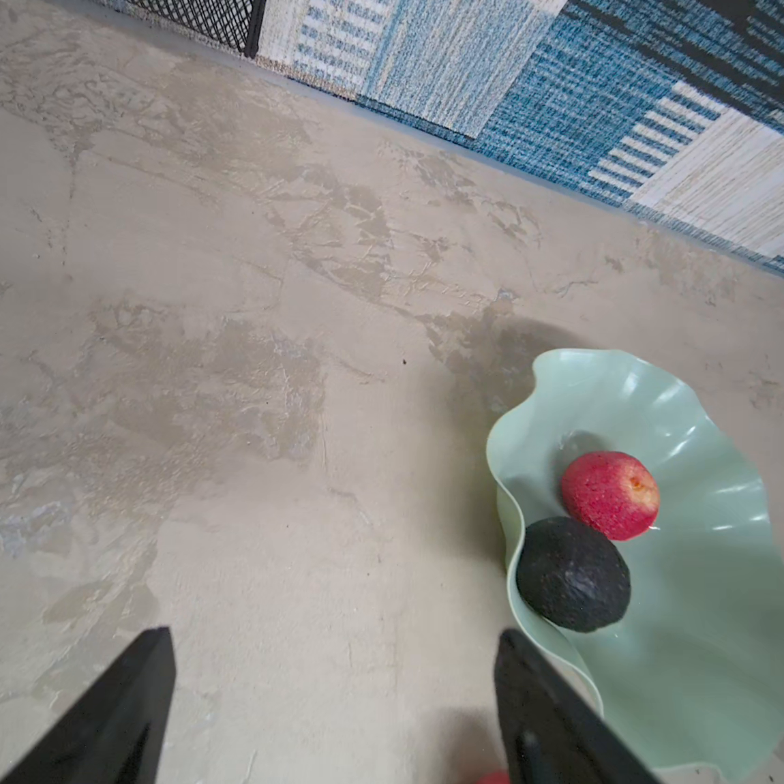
Is the width of the avocado near column 571, row 575 above 10 cm?
no
How far off is the avocado near column 571, row 575 from whoever took this picture in cm? No need to be exact.
about 24 cm
Give me the range from the camera to the fruit bowl near column 685, row 671. In cm, please. No need to be exact.
about 28 cm
